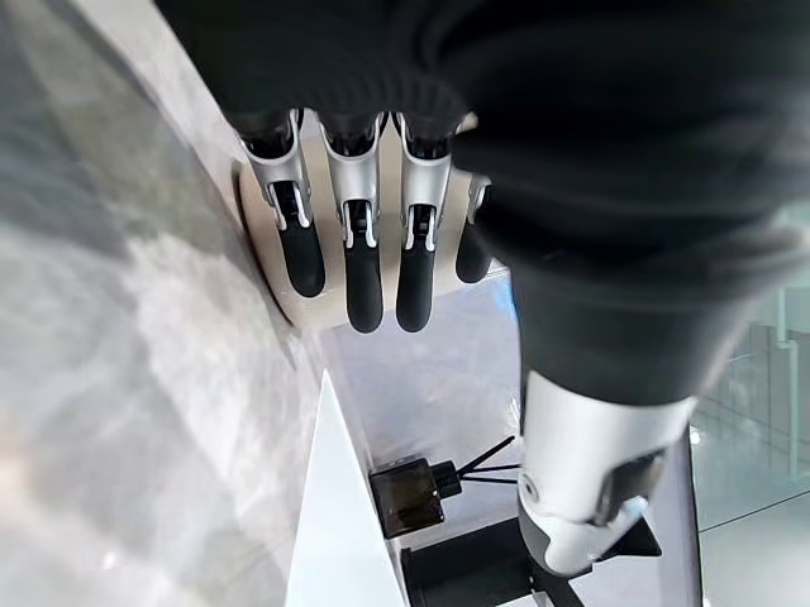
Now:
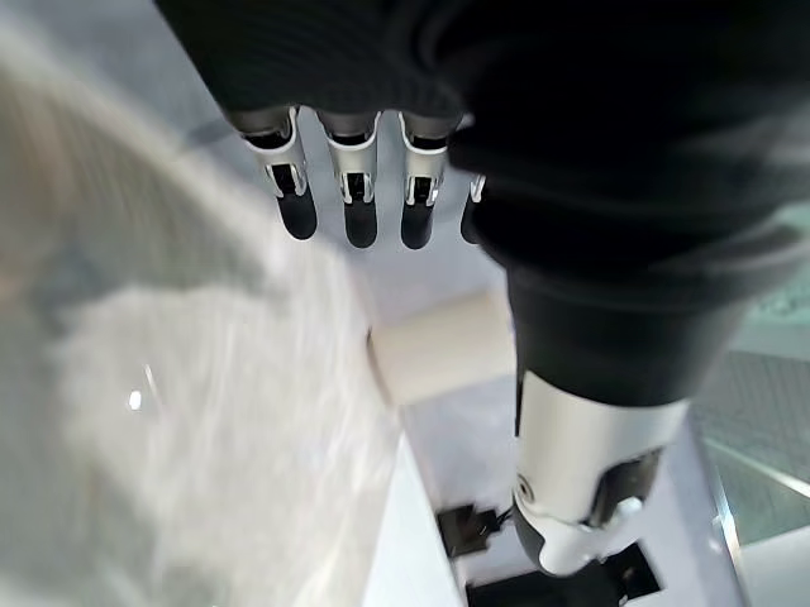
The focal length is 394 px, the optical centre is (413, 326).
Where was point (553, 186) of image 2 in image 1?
on the gripper
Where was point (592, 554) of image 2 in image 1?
on the gripper
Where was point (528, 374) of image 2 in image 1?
on the gripper
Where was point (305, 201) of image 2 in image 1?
moved
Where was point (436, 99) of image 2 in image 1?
on the gripper
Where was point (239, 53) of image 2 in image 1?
on the gripper
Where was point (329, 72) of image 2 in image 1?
on the gripper
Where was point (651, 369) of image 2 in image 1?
on the gripper
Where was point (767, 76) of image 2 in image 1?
on the gripper
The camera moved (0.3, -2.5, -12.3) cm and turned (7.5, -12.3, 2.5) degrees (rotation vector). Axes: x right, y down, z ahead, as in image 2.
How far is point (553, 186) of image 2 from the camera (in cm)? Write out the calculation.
In image 1: it moves with the camera, so can't triangulate
Depth by eye ≈ 5.3 cm
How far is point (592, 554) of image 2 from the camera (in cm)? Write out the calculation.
In image 1: it moves with the camera, so can't triangulate
Depth by eye ≈ 9.3 cm
